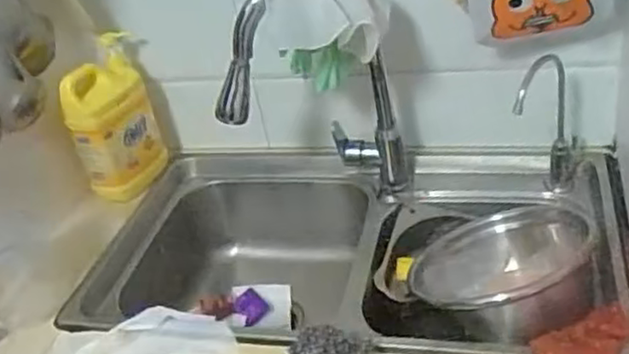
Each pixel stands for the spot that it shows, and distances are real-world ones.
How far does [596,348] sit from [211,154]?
2.498ft

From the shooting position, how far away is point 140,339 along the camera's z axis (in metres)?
0.925

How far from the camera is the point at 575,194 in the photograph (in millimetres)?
1058

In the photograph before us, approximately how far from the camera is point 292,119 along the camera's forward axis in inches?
48.79

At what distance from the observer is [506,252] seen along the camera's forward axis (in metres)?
1.010

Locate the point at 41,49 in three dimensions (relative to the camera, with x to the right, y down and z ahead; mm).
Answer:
(-434, -203, 1086)

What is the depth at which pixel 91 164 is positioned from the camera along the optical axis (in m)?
1.172

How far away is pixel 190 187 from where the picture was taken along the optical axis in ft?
4.209

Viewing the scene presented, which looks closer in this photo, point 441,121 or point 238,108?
point 238,108

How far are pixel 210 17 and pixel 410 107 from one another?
378 millimetres

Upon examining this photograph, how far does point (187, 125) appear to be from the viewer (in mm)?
1270

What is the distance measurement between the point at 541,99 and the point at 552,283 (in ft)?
1.361

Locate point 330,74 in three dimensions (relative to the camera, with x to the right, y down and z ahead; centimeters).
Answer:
(2.3, -14.8, 97.7)

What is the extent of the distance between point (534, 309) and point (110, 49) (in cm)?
79.3

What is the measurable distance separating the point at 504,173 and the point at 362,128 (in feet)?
0.847

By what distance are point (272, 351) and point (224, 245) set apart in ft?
1.567

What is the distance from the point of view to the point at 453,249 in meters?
1.044

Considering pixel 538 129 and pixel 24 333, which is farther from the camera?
pixel 538 129

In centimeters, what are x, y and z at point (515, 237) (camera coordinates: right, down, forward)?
(29.6, 8.8, 100.5)

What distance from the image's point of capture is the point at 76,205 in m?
1.166

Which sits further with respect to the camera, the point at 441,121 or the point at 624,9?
the point at 441,121
